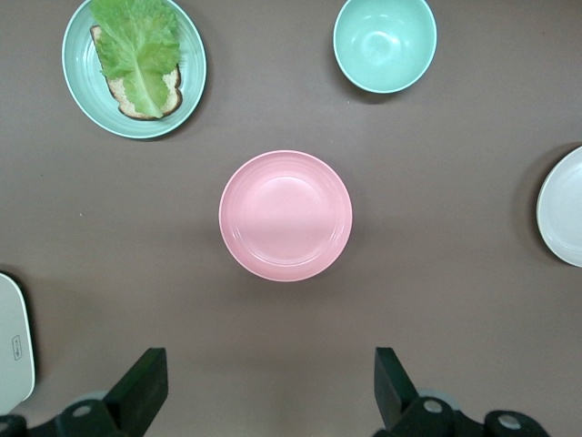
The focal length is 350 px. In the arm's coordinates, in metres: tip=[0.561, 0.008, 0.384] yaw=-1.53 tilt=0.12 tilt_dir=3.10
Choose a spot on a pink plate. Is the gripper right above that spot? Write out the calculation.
Pink plate: at (285, 216)
Where the gripper would land: (289, 210)
Offset right in the picture ~ -0.005 m
Offset up in the picture ~ -0.008 m
Picture right, in the arm's axes = (cos(yaw), sin(yaw)) = (cos(-1.53), sin(-1.53)) = (0.041, -0.999)
Picture up, in the arm's axes = (-sin(yaw), cos(yaw)) = (0.999, 0.041)
Move = offset right * picture right + offset up * picture up = -0.005 * (0.041, -0.999) + (-0.008) * (0.999, 0.041) = (-0.008, 0.005) m
Target = tip + move = (0.561, 0.008) + (-0.008, 0.005) = (0.553, 0.013) m
Length of the move = sqrt((-0.008)**2 + 0.005**2) = 0.009 m
Lined up (within 0.02 m)? 0.009 < 0.02, so yes
